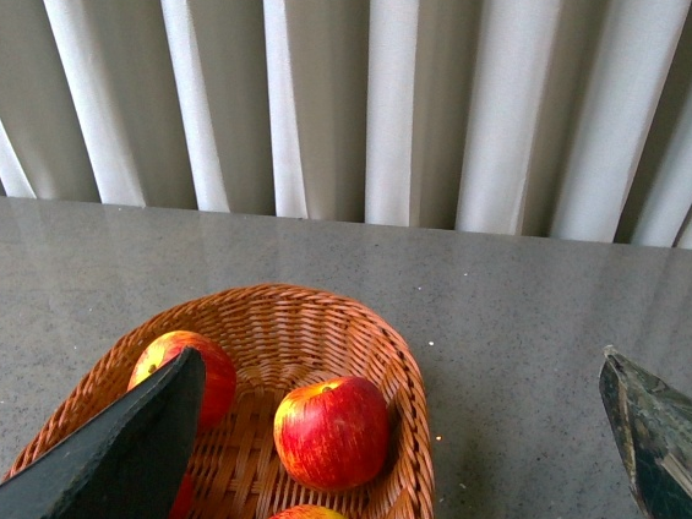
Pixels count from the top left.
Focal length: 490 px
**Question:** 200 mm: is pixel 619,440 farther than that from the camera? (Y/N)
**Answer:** N

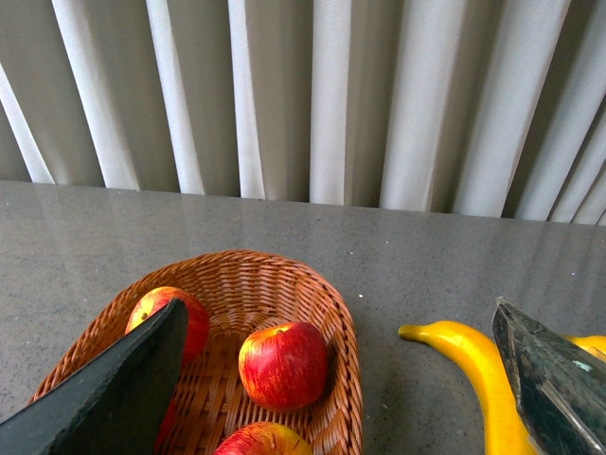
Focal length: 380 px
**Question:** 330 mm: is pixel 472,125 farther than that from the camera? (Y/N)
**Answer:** Y

